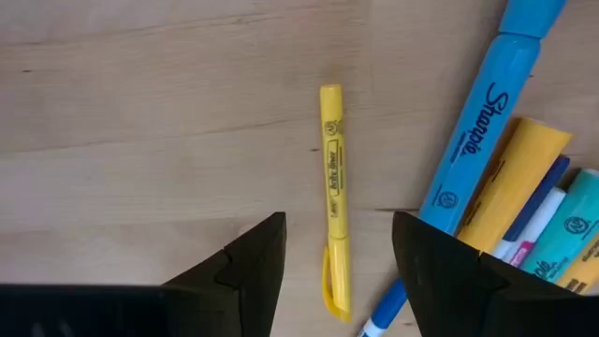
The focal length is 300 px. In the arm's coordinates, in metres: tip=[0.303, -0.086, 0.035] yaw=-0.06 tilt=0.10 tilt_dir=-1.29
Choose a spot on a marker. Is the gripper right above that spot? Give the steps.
Marker: at (335, 197)
Going straight down, the gripper lands at: (321, 177)
Error right in the picture ≈ 0.007 m
Error up in the picture ≈ -0.010 m
Picture right, in the arm's axes = (cos(yaw), sin(yaw)) = (cos(-0.06), sin(-0.06)) = (0.998, -0.060)
Picture up, in the arm's axes = (-sin(yaw), cos(yaw)) = (0.060, 0.998)
Move = error right × picture right + error up × picture up = 0.007 × (0.998, -0.060) + (-0.010) × (0.060, 0.998) = (0.006, -0.010) m
Target = tip + move = (0.303, -0.086) + (0.006, -0.010) = (0.309, -0.096) m
Length of the move = √(0.006² + (-0.010)²) = 0.012 m
Lined up (within 0.02 m)? 0.012 < 0.02, so yes
